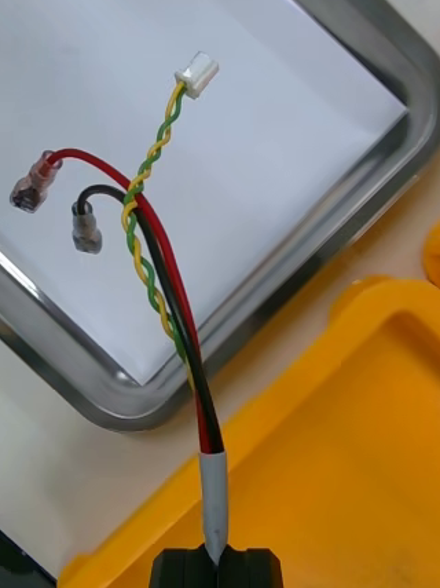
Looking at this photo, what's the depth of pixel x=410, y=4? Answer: Approximately 27.8 centimetres.
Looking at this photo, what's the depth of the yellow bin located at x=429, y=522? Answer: Approximately 31.8 centimetres.
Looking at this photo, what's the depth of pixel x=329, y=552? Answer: Approximately 32.8 centimetres.
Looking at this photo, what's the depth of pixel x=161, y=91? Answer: Approximately 29.3 centimetres.
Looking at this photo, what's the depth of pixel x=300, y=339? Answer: Approximately 31.0 centimetres.
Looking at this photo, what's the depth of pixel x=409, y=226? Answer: Approximately 29.5 centimetres.
